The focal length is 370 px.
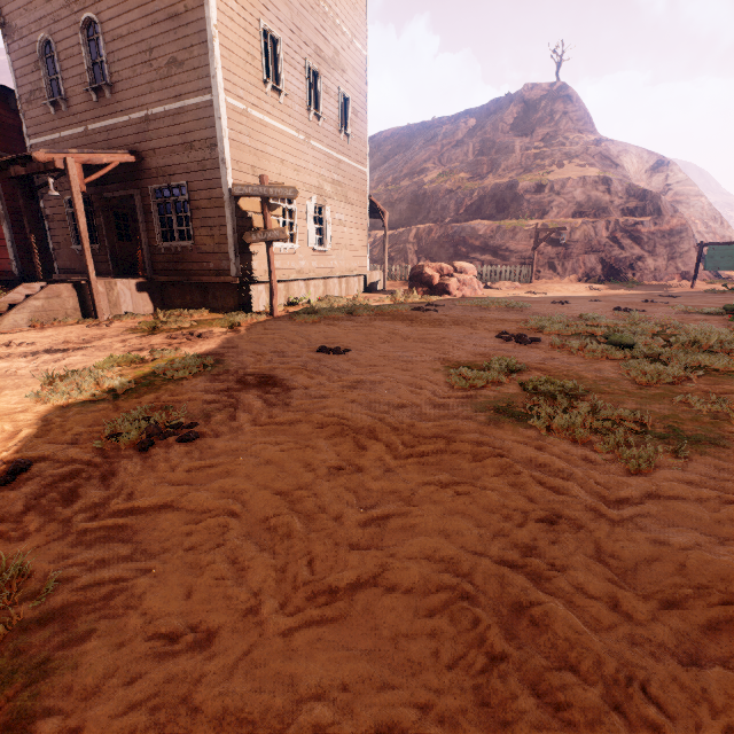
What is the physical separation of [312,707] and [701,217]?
5024 cm

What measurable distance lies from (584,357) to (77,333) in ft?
32.0

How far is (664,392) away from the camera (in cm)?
417

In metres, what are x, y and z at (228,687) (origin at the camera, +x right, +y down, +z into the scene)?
(-0.49, 1.14, 1.30)

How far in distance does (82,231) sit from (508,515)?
35.1 ft

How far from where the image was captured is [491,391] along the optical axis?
13.9ft

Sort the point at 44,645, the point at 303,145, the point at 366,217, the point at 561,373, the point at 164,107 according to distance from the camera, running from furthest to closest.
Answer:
the point at 366,217 → the point at 303,145 → the point at 164,107 → the point at 561,373 → the point at 44,645

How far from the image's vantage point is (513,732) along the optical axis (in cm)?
117

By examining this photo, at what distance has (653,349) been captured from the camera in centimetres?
584

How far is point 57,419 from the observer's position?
3.53m

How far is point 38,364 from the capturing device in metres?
5.36

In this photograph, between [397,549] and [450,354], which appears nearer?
[397,549]

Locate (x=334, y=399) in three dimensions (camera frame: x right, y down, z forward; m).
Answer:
(-0.36, 0.36, 4.01)

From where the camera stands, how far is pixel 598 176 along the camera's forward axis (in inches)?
995

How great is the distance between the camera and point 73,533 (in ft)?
6.70

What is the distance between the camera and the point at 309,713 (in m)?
1.21

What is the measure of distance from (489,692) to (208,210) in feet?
34.1

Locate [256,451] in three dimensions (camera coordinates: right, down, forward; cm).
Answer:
(-88, 67, 293)

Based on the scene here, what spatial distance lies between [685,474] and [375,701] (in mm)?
2629

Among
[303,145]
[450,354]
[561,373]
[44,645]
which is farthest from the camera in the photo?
[303,145]

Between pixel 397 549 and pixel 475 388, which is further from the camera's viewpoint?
pixel 475 388

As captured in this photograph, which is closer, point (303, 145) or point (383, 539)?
point (383, 539)

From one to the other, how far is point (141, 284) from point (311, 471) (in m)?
10.0
